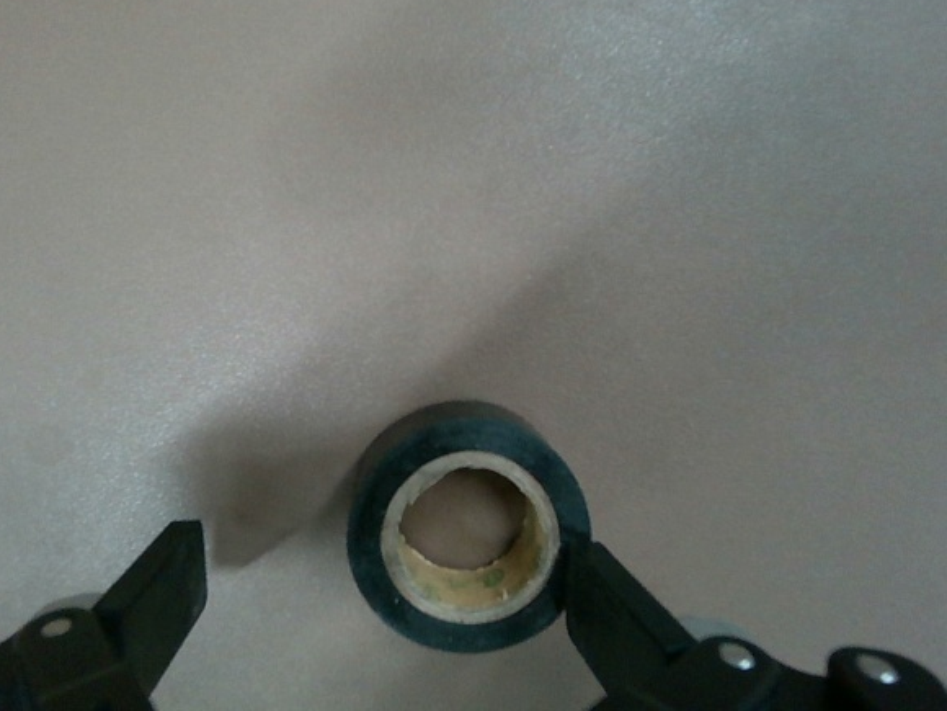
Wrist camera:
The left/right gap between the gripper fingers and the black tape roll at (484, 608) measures 2 cm to the right.
